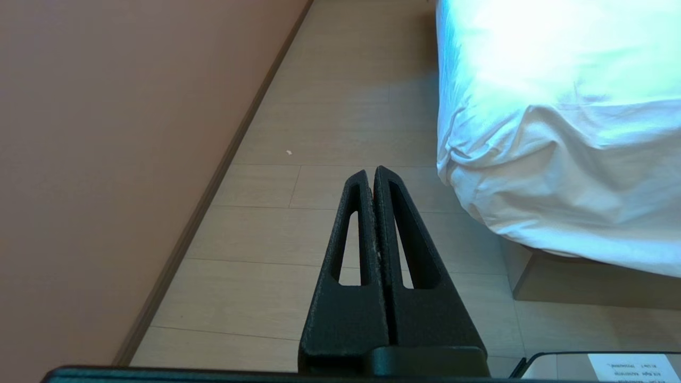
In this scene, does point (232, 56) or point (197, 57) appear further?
point (232, 56)

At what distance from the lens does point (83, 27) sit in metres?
0.656

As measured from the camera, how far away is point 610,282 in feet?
2.244

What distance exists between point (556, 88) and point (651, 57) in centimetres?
11.6

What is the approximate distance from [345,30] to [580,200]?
72.66 inches

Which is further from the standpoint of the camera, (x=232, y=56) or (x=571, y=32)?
(x=232, y=56)

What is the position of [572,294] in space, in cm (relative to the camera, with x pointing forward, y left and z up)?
(74.1, -49.3, -21.1)

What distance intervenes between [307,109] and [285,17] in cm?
66.0

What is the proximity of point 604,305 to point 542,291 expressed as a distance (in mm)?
149

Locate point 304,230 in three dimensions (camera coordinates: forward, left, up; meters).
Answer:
(1.005, 0.110, -0.098)

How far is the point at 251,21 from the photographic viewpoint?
1.389m

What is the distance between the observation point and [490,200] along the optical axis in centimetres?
51.9

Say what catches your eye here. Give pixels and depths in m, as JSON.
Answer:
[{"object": "floor", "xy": [330, 106], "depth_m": 1.463}]

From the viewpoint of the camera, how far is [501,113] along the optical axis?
1.439ft

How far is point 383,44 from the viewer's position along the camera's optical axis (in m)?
1.839

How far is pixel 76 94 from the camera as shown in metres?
0.643

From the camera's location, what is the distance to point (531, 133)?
432 mm

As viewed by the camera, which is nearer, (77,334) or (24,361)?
(24,361)
